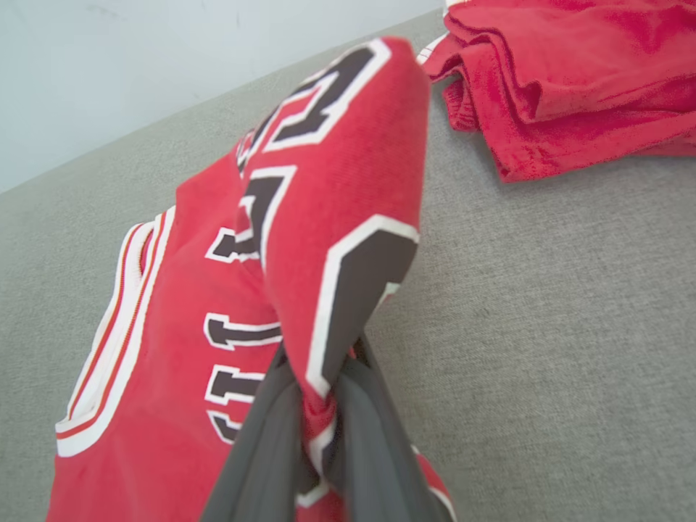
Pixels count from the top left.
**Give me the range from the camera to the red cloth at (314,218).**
~7.8 cm

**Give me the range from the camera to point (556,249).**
~17.2 cm

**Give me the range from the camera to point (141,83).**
~56.2 cm

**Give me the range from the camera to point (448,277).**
~17.9 cm

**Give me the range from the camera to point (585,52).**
~17.8 cm

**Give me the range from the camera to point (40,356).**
~24.4 cm

